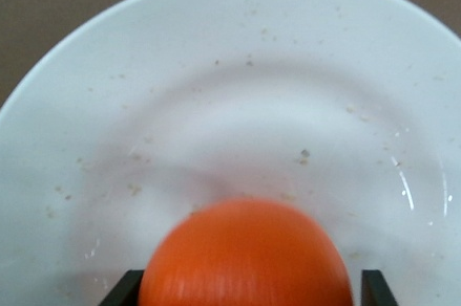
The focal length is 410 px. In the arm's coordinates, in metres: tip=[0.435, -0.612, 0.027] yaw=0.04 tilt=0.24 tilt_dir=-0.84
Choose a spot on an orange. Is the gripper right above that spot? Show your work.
Orange: pixel (246, 294)
Spot straight below the gripper: (248, 241)
Offset right in the picture ≈ -0.006 m
Offset up in the picture ≈ 0.027 m, ignoring height (the point only appears below the landing spot because of the viewpoint)
Picture right, in the arm's axes = (cos(yaw), sin(yaw)) = (cos(0.04), sin(0.04)) = (0.999, 0.040)
Picture up, in the arm's axes = (-sin(yaw), cos(yaw)) = (-0.040, 0.999)
Move = offset right × picture right + offset up × picture up = -0.006 × (0.999, 0.040) + 0.027 × (-0.040, 0.999) = (-0.007, 0.027) m
Target = tip + move = (0.435, -0.612) + (-0.007, 0.027) = (0.428, -0.585) m
Distance to move = √((-0.007)² + 0.027²) = 0.028 m
Lined up (within 0.02 m)? 0.028 ≥ 0.02, so no
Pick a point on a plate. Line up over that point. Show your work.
Plate: pixel (306, 88)
Spot straight below the gripper: (248, 241)
Offset right in the picture ≈ 0.026 m
Offset up in the picture ≈ 0.075 m
Picture right, in the arm's axes = (cos(yaw), sin(yaw)) = (cos(0.04), sin(0.04)) = (0.999, 0.040)
Picture up, in the arm's axes = (-sin(yaw), cos(yaw)) = (-0.040, 0.999)
Move = offset right × picture right + offset up × picture up = 0.026 × (0.999, 0.040) + 0.075 × (-0.040, 0.999) = (0.023, 0.076) m
Target = tip + move = (0.435, -0.612) + (0.023, 0.076) = (0.458, -0.536) m
Distance to move = √(0.023² + 0.076²) = 0.079 m
Already lined up (within 0.02 m)? 0.079 ≥ 0.02, so no
